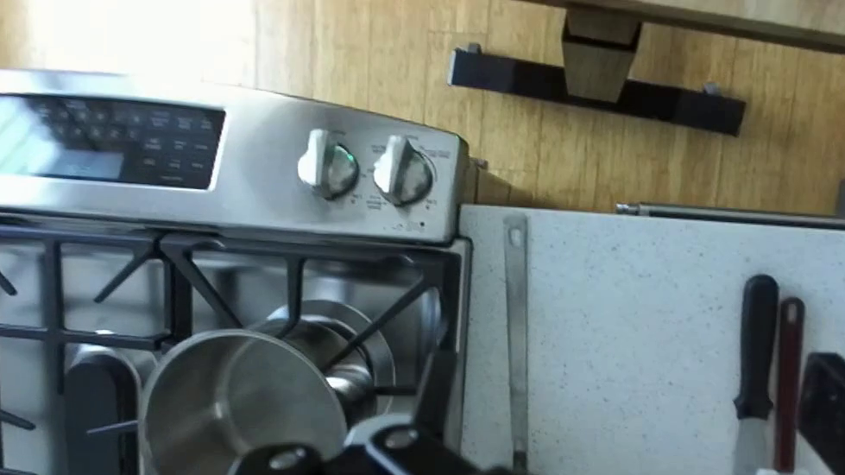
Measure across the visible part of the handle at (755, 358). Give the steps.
Actual size ≈ 13.2 cm
Edges: (752, 417), (760, 275)
Size in the image = √((760 − 752)² + (417 − 275)²) = 142 px
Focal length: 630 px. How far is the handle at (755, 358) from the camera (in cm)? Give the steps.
Distance = focal length × actual size / size in the image = 630 × 13.2 / 142 = 58.6 cm
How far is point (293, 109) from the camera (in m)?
0.587
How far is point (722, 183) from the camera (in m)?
1.597
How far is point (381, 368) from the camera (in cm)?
62.9
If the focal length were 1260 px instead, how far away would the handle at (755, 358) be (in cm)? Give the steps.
Distance = focal length × actual size / size in the image = 1260 × 13.2 / 142 = 117.1 cm
